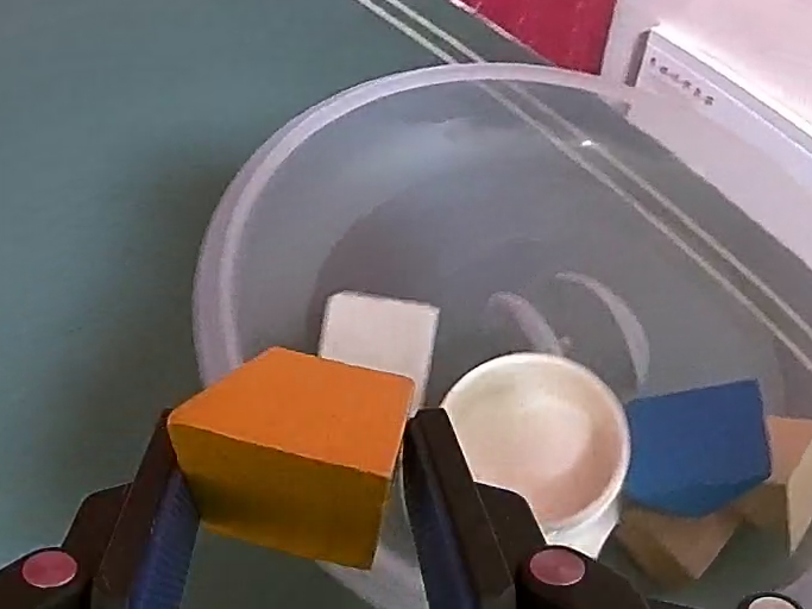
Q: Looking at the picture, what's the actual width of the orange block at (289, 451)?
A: 3.1 centimetres.
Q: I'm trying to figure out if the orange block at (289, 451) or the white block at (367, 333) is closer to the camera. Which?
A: The orange block.
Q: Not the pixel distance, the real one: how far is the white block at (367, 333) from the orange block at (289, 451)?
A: 10.2 centimetres.
